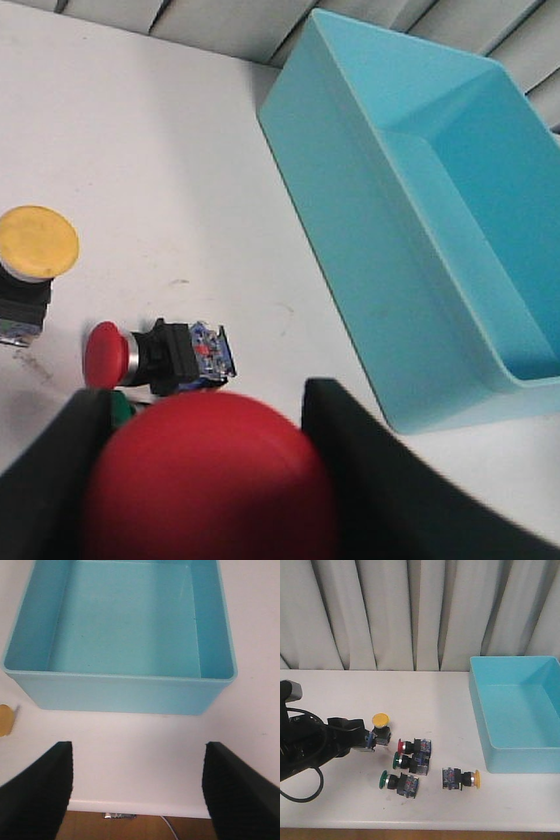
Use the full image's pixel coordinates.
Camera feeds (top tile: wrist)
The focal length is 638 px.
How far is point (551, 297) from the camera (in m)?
0.536
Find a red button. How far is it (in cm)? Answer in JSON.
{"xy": [207, 498], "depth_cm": 8.9}
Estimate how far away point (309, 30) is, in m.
0.465
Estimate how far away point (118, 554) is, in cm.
8.8
